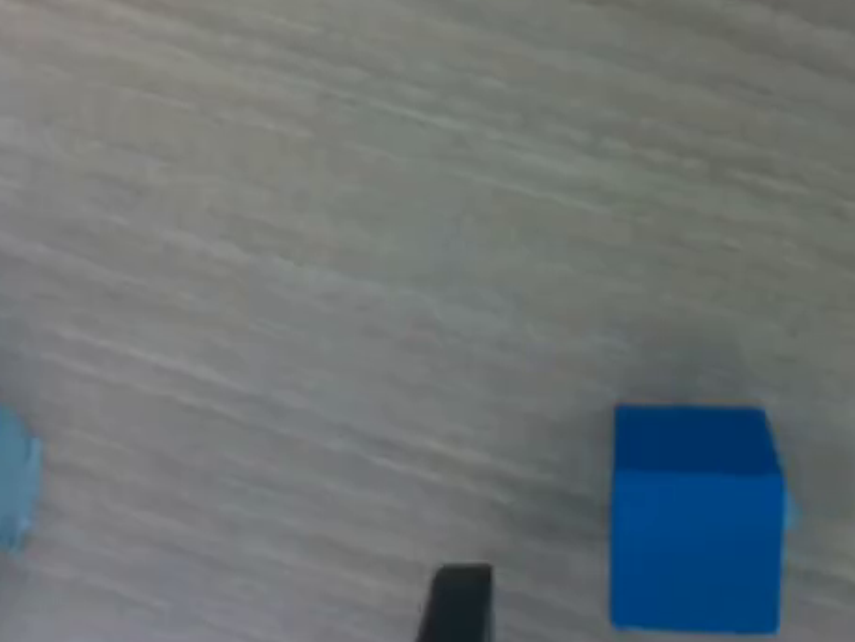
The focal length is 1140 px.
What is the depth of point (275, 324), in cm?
19.0
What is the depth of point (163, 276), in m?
0.189
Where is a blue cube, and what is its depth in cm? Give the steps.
Pixel: (700, 481)
Edges: (613, 515), (785, 522)
Apparent size = sqrt((785 - 613)^2 + (522 - 515)^2) = 172 px
True size: about 2.5 cm
Distance from the camera = focal length * true size / apparent size = 1140 * 2.5 / 172 = 16.6 cm
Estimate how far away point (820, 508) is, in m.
0.195
